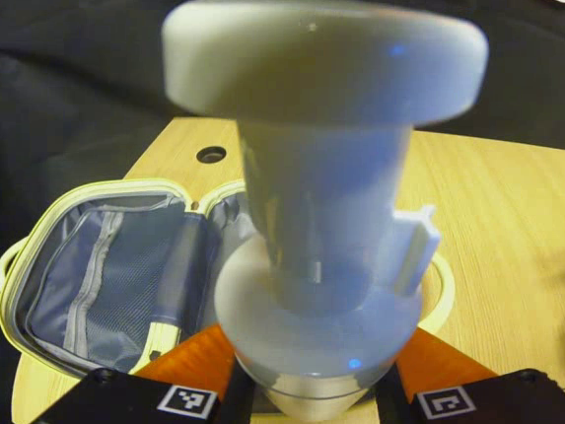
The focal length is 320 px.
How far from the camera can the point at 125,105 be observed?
2.002 ft

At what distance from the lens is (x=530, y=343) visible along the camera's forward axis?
275mm

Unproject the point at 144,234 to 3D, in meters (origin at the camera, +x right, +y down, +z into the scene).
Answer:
(-0.184, 0.037, 0.393)

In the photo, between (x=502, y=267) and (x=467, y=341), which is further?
(x=502, y=267)

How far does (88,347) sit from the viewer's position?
27.5 cm

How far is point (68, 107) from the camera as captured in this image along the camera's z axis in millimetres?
570

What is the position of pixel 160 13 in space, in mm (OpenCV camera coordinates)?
(-230, -387, 423)

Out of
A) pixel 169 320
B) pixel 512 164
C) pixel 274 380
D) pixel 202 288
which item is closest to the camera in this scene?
pixel 274 380

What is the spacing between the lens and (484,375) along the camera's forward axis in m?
0.073

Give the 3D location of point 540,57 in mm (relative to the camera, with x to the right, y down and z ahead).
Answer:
(500, -331, 387)

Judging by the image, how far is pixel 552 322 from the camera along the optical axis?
0.941ft

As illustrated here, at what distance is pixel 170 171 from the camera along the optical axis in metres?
0.573

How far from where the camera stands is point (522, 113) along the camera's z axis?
51.4 cm

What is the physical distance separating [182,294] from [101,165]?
1.872 ft

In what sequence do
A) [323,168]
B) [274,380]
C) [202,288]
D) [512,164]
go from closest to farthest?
1. [323,168]
2. [274,380]
3. [202,288]
4. [512,164]

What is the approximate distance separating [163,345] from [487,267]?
41.8 cm

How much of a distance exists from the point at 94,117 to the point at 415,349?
76.7 cm

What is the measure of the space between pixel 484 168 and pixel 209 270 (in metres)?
0.552

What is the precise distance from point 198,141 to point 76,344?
504mm

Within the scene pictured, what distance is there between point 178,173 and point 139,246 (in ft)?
0.755

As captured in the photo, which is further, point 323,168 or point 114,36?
point 114,36

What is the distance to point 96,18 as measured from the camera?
42.0 cm

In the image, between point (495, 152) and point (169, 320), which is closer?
point (169, 320)
